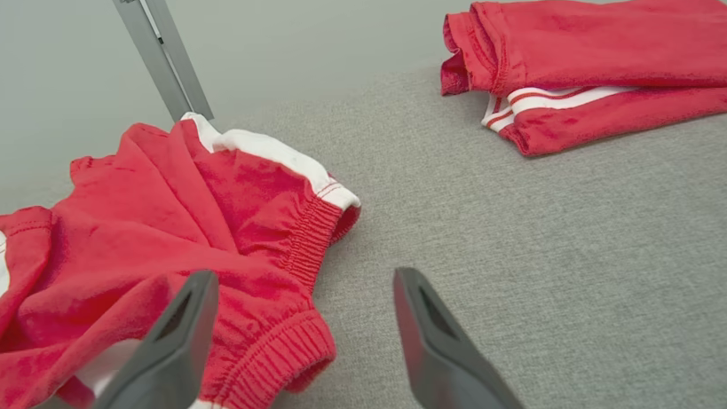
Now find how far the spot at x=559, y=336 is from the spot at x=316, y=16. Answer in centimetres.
66.0 centimetres.
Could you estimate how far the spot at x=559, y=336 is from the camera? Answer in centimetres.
18.7 centimetres.
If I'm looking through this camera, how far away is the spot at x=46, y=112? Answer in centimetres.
72.8 centimetres.
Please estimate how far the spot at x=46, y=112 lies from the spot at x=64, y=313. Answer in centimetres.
71.7 centimetres.
